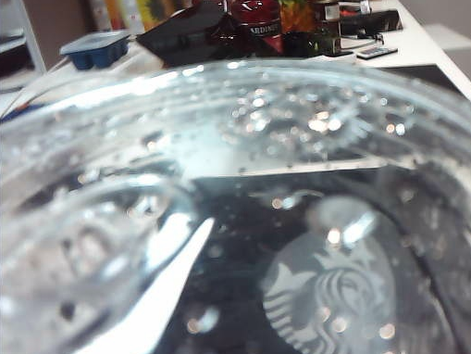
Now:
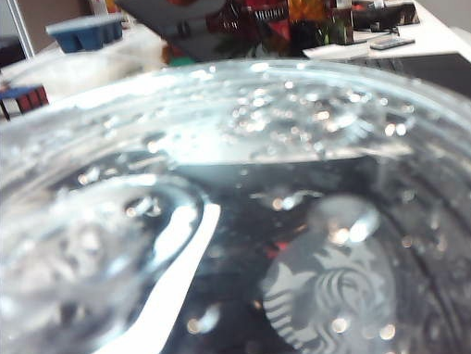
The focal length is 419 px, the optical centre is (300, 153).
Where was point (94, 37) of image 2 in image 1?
[104, 56]
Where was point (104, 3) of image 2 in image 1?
[107, 16]
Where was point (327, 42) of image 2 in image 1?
[316, 52]
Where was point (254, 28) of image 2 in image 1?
[250, 42]
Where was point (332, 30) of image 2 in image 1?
[321, 41]
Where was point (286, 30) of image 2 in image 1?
[279, 43]
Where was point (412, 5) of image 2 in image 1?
[395, 11]
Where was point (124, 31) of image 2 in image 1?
[129, 45]
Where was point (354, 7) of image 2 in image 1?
[342, 14]
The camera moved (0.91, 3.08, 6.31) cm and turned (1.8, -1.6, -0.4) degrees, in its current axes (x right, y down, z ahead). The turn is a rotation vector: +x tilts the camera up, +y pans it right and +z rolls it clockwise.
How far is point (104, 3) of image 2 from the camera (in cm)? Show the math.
Match in image 1: (107, 16)
Lens distortion: small
Without the rotation = (107, 16) rotated by (-1.8, 1.6, 0.4) degrees = (124, 31)
Disparity in y = 31 − 3 = 28 px
Pixels from centre = 31 − 153 = -122 px
Depth = (focal length × move down − pixels from centre × move ahead) / disparity = (419 × 3.08 − (-122) × 6.31) / 28 = (1290.52 − (-769.82)) / 28 = 2060.34 / 28 = 73.6 cm
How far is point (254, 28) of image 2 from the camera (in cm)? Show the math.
Match in image 1: (250, 42)
Lens distortion: small
Without the rotation = (250, 42) rotated by (-1.8, 1.6, 0.4) degrees = (263, 56)
Disparity in y = 56 − 28 = 28 px
Pixels from centre = 56 − 153 = -97 px
Depth = (focal length × move down − pixels from centre × move ahead) / disparity = (419 × 3.08 − (-97) × 6.31) / 28 = (1290.52 − (-612.07)) / 28 = 1902.59 / 28 = 67.9 cm
